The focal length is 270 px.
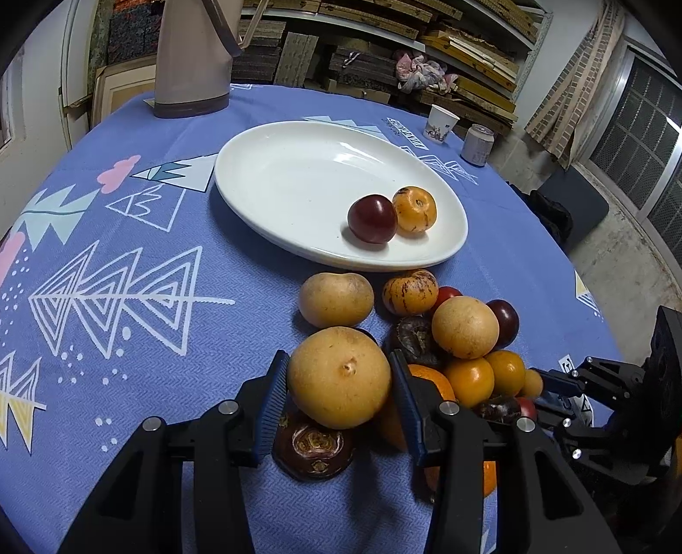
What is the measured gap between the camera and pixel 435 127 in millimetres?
524

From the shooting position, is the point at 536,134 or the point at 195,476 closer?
the point at 195,476

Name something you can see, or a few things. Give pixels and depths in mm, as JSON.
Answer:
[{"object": "tan pear", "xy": [339, 376], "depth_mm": 97}, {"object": "white plate", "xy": [295, 176], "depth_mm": 271}]

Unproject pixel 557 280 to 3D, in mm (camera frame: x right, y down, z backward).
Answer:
(339, 1, -317)

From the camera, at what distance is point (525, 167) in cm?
134.5

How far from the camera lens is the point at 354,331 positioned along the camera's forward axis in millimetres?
116

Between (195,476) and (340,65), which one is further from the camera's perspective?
(340,65)

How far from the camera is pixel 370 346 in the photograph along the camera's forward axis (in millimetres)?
111

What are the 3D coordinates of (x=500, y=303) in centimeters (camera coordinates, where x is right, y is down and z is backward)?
(13.0, 2.0, -18.8)

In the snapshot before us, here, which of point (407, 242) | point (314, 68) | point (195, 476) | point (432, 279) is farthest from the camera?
point (314, 68)

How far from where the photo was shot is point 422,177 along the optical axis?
1.034 feet

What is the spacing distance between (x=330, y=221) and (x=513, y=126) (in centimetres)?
190.7

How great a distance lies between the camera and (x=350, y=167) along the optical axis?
316 mm

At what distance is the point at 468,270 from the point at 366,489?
0.226m

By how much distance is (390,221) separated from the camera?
8.04 inches

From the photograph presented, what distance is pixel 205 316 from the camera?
0.499ft

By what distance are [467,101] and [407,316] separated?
1636 millimetres

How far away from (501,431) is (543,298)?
0.973 feet
